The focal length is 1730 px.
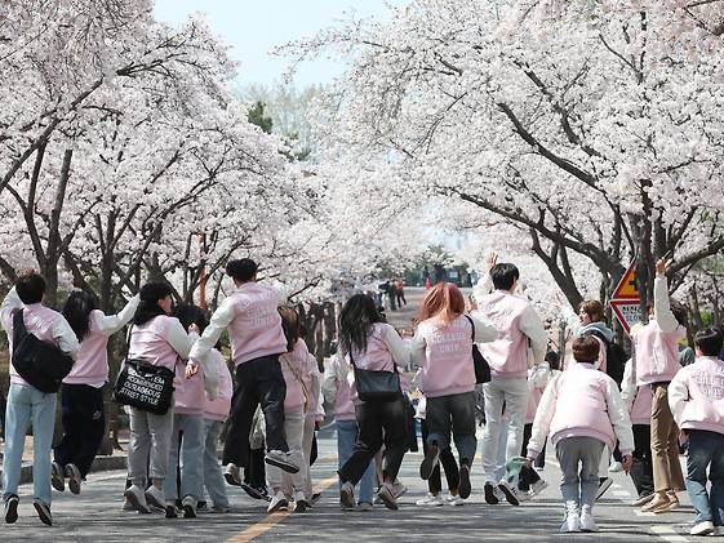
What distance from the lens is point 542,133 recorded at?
3208cm

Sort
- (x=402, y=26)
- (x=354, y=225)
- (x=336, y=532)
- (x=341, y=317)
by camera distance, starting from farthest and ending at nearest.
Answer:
(x=354, y=225) > (x=402, y=26) > (x=341, y=317) > (x=336, y=532)

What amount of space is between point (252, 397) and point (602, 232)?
26978 millimetres

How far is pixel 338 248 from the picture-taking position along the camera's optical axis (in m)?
62.8

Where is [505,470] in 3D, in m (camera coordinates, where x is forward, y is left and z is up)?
(14.38, -1.19, -1.66)

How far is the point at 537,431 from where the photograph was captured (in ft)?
39.4

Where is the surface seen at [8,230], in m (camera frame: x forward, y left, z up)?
(40.70, 8.35, 0.98)

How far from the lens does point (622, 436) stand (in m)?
11.6

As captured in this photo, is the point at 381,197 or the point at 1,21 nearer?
the point at 1,21

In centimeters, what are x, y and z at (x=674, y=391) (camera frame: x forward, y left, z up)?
(1193, -216, -83)

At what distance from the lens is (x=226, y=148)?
37.0 metres

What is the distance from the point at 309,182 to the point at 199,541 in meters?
43.3

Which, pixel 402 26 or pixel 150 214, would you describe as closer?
pixel 402 26

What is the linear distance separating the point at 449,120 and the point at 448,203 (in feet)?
6.36

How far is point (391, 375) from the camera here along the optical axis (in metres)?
13.5

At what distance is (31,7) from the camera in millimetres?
16092

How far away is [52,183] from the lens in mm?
37026

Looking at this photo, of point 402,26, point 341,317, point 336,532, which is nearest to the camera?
point 336,532

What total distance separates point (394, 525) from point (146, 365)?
2.30 meters

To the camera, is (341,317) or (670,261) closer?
(341,317)

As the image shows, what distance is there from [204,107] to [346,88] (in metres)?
4.05

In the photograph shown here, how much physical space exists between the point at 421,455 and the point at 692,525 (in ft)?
55.6

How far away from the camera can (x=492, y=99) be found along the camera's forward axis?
30.2 meters
